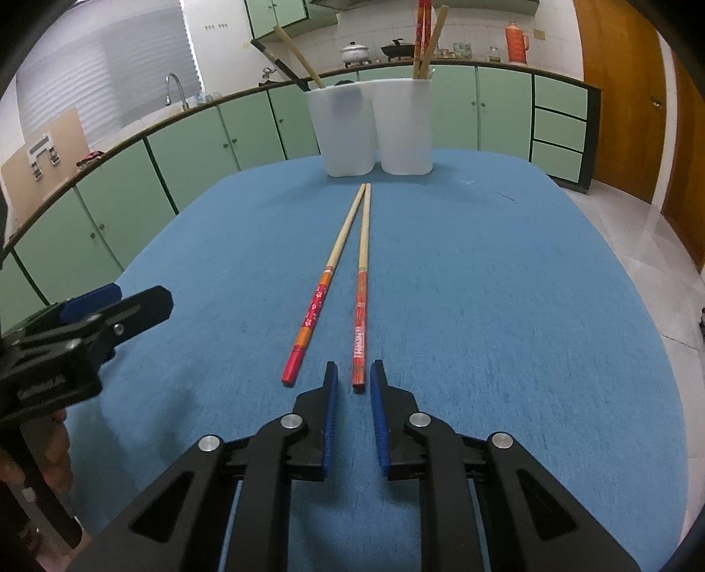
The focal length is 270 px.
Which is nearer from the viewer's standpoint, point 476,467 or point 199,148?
point 476,467

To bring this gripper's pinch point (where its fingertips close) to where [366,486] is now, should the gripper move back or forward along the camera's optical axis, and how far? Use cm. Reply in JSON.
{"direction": "back", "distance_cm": 3.9}

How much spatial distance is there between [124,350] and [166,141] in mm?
1413

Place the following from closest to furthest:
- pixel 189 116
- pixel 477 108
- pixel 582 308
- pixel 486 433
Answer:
pixel 486 433 → pixel 582 308 → pixel 189 116 → pixel 477 108

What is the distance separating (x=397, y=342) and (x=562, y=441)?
0.101m

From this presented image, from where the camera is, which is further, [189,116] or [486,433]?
[189,116]

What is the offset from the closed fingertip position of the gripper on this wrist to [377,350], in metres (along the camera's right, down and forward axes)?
(0.012, -0.010, 0.008)

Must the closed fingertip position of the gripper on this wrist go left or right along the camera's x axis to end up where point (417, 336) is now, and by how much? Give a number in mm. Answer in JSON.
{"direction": "right", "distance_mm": 33}

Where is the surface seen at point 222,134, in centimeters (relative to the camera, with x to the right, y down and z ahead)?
(-77.0, -97.5, 124.2)

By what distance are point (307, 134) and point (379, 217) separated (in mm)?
2112

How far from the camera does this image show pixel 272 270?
203 millimetres

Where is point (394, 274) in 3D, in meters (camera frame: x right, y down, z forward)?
(0.027, -0.016, 0.176)

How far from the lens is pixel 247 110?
4.333 ft

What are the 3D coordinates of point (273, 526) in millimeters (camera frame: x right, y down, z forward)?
(-16, 46, 39)

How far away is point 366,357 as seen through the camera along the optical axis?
0.135 m

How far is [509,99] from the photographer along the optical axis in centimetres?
110.7

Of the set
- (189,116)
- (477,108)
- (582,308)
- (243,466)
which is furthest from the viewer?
(477,108)

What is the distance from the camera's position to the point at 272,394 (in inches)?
5.01

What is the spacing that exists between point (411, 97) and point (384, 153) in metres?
0.082

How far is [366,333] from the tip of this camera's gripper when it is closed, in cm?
2.6

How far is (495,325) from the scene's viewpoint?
0.134m

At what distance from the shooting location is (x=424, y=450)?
0.066 metres

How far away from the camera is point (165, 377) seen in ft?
0.470

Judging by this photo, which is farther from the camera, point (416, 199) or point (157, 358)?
point (416, 199)

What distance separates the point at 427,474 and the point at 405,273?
0.136 m

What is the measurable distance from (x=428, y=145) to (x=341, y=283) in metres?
0.219

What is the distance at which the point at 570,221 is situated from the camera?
0.638ft
